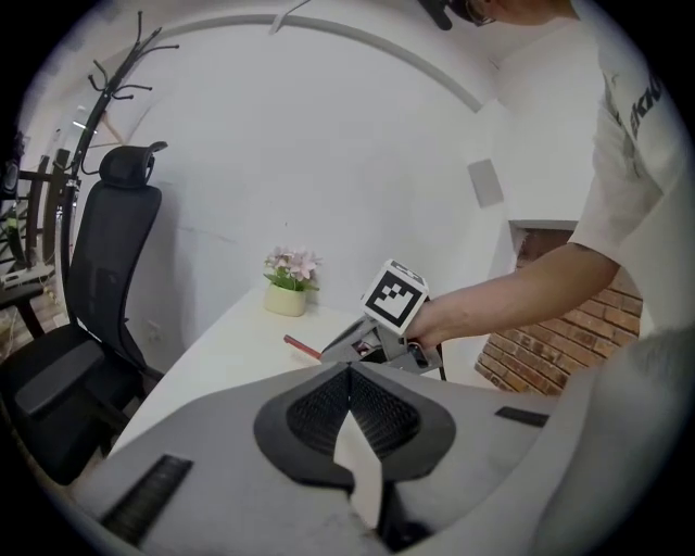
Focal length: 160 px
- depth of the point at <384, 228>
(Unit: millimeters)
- Around 648 millimeters
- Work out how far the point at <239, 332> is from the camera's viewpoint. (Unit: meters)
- Around 0.311 meters
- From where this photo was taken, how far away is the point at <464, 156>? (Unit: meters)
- Around 0.661 meters
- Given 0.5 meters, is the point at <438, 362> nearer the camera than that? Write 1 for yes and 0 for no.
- 1
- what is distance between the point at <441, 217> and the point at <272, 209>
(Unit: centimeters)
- Around 73.8 centimeters
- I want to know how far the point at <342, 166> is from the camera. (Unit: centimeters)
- Around 56.6 centimeters
